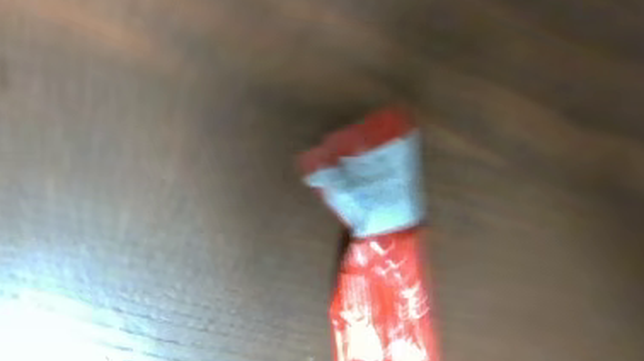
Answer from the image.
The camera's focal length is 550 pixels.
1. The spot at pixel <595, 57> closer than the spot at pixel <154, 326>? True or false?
False
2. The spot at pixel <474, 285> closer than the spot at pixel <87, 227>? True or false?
False
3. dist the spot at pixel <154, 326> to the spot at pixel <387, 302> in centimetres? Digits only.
7.6
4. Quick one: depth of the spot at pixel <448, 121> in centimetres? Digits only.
18.9
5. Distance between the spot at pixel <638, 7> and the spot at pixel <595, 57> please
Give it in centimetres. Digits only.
2.2
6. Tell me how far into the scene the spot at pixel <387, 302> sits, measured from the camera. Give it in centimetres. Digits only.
18.4
